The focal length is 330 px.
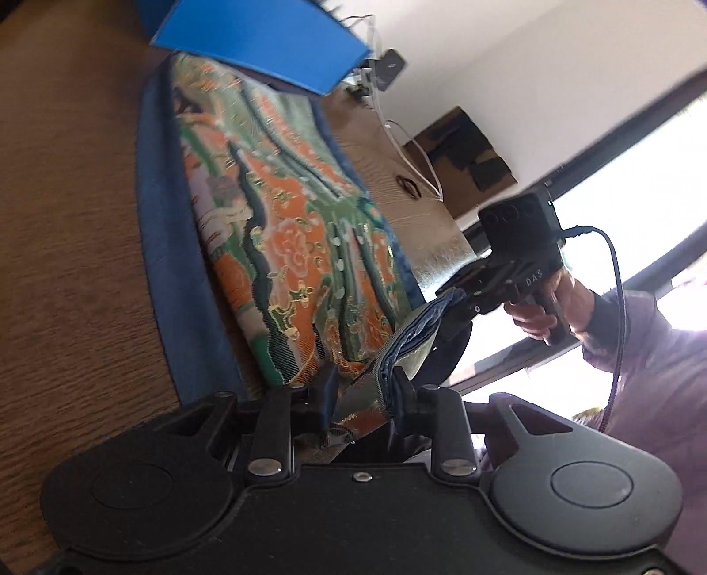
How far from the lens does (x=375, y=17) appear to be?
691mm

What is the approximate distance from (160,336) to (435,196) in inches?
21.18

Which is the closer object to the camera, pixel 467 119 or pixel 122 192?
pixel 122 192

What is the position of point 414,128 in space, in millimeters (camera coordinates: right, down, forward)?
(222, -661, 1216)

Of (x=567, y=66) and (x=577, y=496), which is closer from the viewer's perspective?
(x=577, y=496)

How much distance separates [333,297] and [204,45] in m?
0.275

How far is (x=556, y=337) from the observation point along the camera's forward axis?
288 mm

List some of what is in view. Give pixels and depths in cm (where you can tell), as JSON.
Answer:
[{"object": "shopping bag", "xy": [283, 212]}, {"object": "table", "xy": [66, 220]}, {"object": "box", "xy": [264, 40], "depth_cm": 26.4}]

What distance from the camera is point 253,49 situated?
0.878 ft

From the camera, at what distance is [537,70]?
956 mm

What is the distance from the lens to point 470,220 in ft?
3.949

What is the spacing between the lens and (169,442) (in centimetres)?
6.1

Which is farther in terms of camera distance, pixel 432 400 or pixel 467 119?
pixel 467 119

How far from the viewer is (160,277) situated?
0.376ft

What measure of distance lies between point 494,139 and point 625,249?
0.691 metres

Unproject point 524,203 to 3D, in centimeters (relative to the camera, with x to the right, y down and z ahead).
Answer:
(16.0, -8.5, 28.6)

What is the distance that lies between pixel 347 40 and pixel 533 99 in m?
1.060

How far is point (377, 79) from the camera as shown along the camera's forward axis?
0.562 metres
